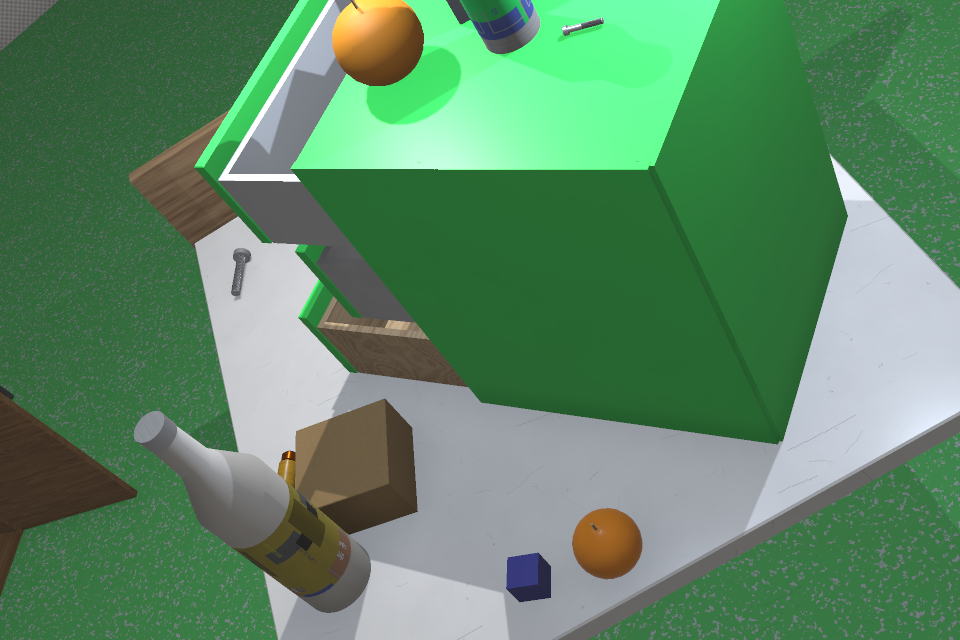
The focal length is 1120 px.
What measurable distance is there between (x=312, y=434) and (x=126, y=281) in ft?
5.980

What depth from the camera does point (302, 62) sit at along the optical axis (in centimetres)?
107.3

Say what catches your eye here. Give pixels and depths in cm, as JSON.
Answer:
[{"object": "box", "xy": [358, 467], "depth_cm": 111.2}, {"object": "bolt", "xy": [239, 269], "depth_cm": 146.4}]

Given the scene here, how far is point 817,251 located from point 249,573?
139.9cm

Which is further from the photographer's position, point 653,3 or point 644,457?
point 644,457

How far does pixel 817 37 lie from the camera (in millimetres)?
2270

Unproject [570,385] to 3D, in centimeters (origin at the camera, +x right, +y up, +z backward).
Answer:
(8.6, -6.2, -105.8)

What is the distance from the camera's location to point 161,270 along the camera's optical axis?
9.150ft

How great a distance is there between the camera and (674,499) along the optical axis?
3.316 feet

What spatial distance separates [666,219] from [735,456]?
1.050 ft

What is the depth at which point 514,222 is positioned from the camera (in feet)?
2.798

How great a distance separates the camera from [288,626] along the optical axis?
111.4 cm

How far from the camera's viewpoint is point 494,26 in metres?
0.858

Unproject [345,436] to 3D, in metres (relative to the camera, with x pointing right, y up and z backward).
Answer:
(-0.138, -0.119, -1.144)

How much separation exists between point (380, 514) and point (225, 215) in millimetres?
625

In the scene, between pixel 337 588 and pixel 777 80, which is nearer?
pixel 777 80

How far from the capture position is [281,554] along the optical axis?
1.011 metres

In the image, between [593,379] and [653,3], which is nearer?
[653,3]
